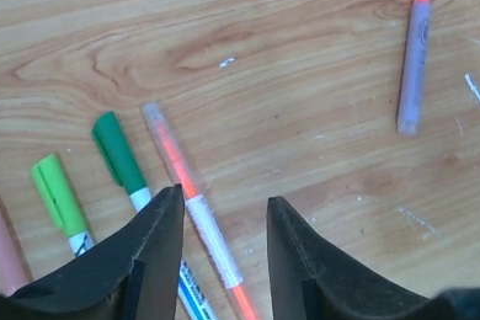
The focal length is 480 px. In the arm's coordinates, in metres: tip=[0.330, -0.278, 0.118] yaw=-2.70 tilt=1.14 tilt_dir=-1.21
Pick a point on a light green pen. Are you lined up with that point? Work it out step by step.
Light green pen: pixel (49, 176)
Where the gripper would land if it went straight down: (191, 228)
Error right in the image ~ -0.070 m
Error up in the image ~ 0.021 m
Image right, in the arm's axes = (cos(yaw), sin(yaw)) = (cos(-2.70), sin(-2.70)) = (-0.904, -0.427)
Image up, in the arm's axes = (-sin(yaw), cos(yaw)) = (0.427, -0.904)
Move = error right * image right + error up * image up = -0.070 * (-0.904, -0.427) + 0.021 * (0.427, -0.904) = (0.072, 0.011) m
New position = tip + move = (0.330, -0.278) + (0.072, 0.011) = (0.402, -0.267) m
Distance to move = sqrt(0.072**2 + 0.011**2) = 0.073 m
Lined up (within 0.02 m)? 0.073 >= 0.02, so no
